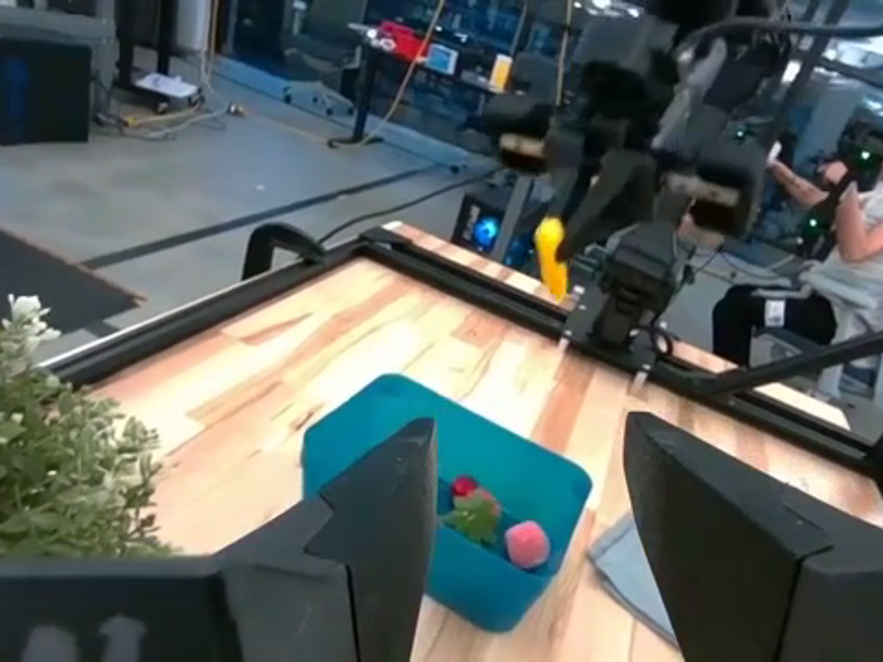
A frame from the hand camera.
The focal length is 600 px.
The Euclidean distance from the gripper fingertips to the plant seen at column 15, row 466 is 172mm.
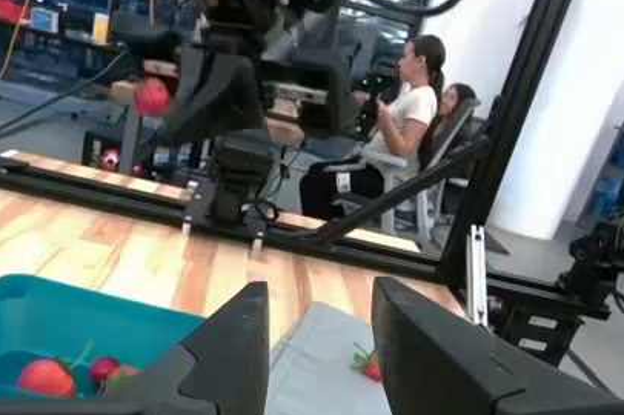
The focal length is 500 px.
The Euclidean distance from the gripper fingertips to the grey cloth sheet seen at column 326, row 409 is 361mm.
